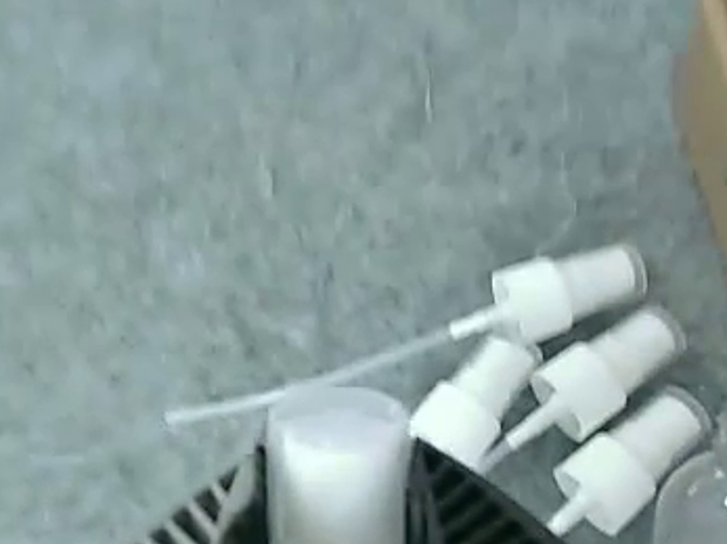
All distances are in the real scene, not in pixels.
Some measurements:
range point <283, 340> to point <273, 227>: 4.4 cm.
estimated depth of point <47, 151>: 37.2 cm.
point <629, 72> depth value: 35.1 cm.
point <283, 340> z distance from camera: 32.4 cm.
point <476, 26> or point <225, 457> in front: Point <225, 457>.
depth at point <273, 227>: 34.3 cm.
